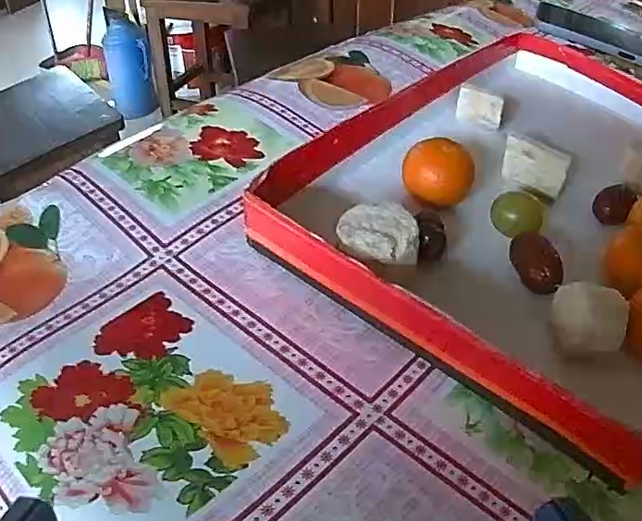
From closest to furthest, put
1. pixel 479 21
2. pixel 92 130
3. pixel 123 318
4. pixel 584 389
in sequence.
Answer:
pixel 584 389
pixel 123 318
pixel 479 21
pixel 92 130

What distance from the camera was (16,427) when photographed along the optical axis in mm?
182

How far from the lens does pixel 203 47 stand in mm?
1655

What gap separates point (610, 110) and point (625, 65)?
130 millimetres

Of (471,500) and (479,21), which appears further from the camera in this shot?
(479,21)

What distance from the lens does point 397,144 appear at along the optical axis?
31.9 centimetres

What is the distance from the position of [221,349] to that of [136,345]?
3.4 cm

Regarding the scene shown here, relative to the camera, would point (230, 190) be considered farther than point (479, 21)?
No

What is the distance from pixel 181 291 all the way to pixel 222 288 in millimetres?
18

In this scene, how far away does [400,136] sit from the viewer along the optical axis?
322 millimetres

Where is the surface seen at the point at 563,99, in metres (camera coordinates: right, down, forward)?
(0.177, -0.122, 0.380)

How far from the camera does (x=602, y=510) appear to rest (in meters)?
0.170

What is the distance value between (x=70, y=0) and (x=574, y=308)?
3.504 m

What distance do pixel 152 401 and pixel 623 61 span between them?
50.1cm

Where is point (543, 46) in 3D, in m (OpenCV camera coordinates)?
(0.170, -0.168, 0.393)

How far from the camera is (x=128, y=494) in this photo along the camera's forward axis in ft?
0.545

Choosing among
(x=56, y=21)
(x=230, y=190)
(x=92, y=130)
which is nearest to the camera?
(x=230, y=190)

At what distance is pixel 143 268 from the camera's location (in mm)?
247

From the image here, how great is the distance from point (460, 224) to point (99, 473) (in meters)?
0.194

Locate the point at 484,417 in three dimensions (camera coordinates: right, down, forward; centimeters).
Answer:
(6.1, 5.7, 19.8)

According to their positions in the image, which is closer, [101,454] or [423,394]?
[101,454]

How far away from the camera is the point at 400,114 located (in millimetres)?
319

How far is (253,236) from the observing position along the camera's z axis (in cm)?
24.9
